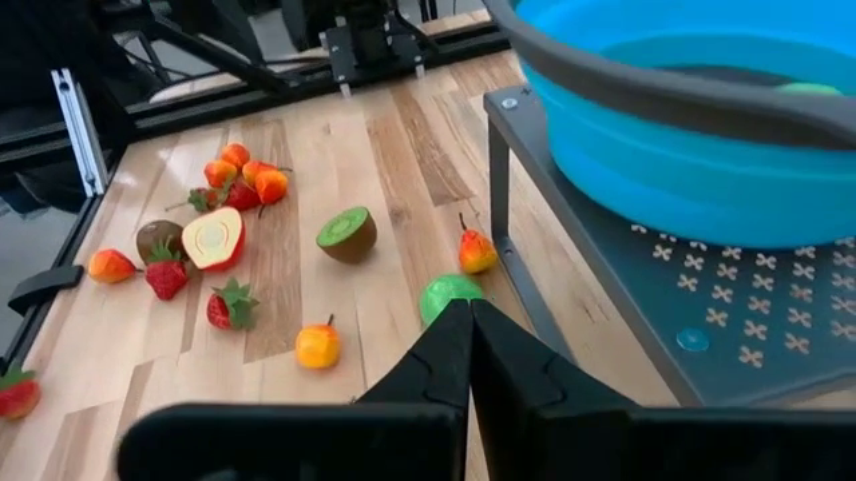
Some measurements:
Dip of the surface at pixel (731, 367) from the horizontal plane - 1°
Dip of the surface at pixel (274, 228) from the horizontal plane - 0°
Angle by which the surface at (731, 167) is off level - 70°
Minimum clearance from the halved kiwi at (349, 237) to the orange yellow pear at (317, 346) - 5 cm
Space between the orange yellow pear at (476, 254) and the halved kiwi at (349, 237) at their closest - 7 cm
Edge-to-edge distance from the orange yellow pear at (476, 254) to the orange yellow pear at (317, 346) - 11 cm
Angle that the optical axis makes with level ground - 45°
